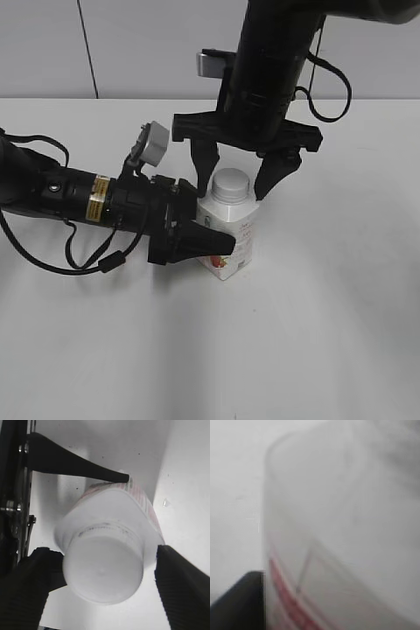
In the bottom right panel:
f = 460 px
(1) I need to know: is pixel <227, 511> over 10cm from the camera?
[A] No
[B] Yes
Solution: B
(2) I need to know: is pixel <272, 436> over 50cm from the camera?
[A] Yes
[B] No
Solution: B
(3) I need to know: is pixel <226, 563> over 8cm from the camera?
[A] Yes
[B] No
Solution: A
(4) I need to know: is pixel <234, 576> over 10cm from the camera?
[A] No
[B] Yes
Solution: B
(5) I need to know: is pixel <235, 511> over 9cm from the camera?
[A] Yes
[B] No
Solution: A
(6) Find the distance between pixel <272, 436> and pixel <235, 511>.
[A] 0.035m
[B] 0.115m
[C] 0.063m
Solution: C
